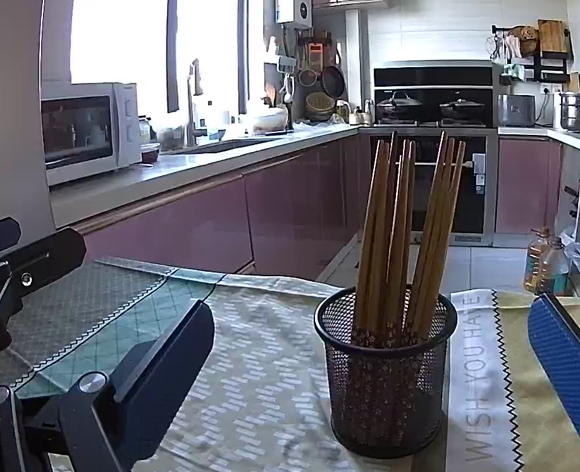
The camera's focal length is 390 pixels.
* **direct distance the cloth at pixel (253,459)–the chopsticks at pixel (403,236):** 20 cm
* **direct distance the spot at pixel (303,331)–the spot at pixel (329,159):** 179 cm
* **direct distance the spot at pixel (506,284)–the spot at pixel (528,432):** 188 cm
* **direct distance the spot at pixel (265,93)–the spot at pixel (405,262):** 230 cm
